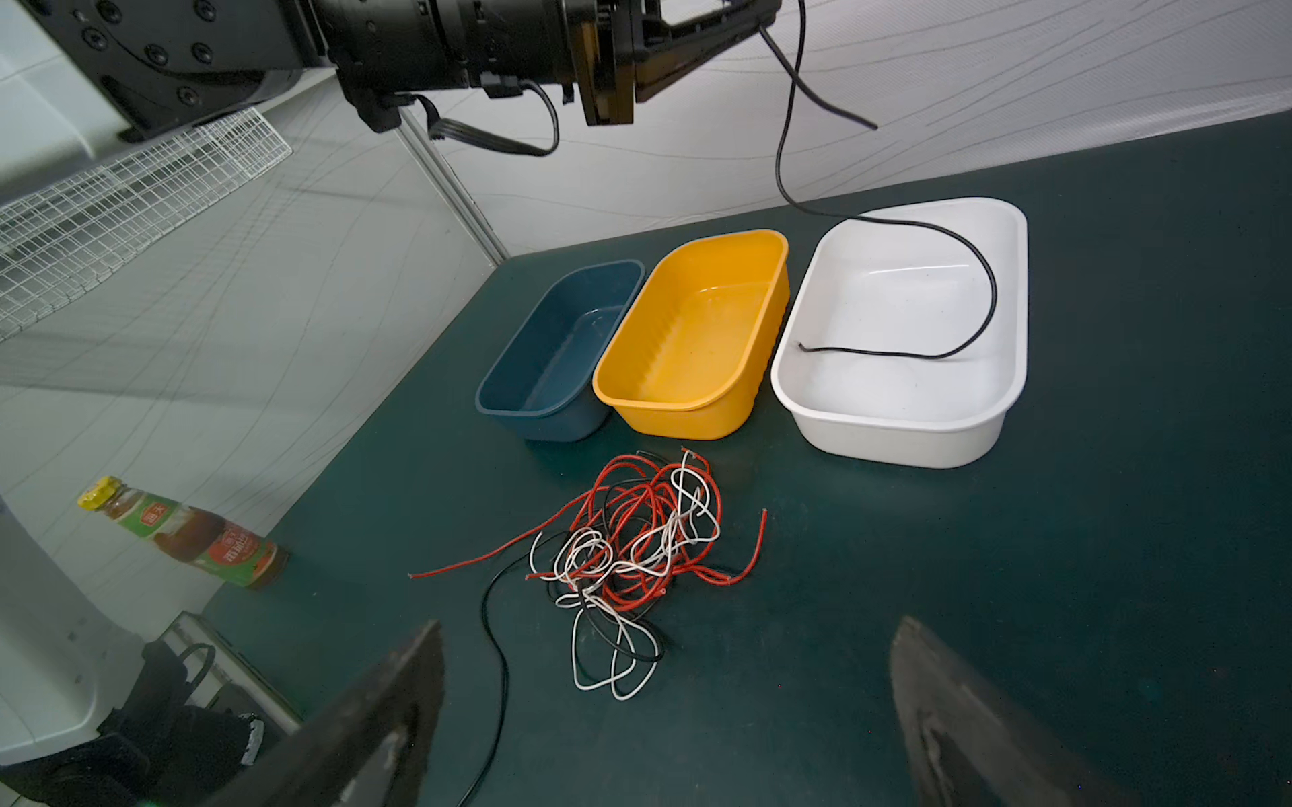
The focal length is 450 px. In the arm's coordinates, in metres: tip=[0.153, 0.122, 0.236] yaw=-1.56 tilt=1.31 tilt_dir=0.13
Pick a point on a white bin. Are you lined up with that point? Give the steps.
White bin: pixel (902, 432)
Where the gripper would land, going straight down: (836, 799)
Gap right in the picture ≈ 0.097 m
Gap up in the picture ≈ 0.165 m
Picture right, in the arm's axes = (cos(yaw), sin(yaw)) = (cos(-1.56), sin(-1.56)) = (0.011, -1.000)
Picture up, in the arm's axes = (-sin(yaw), cos(yaw)) = (1.000, 0.011)
Move = gap right * picture right + gap up * picture up = 0.097 * (0.011, -1.000) + 0.165 * (1.000, 0.011) = (0.166, -0.095) m
Target = tip + move = (0.153, 0.122) + (0.166, -0.095) = (0.319, 0.027) m
Length of the move = sqrt(0.166^2 + (-0.095)^2) = 0.191 m
Lined up (within 0.02 m)? 0.191 >= 0.02, so no
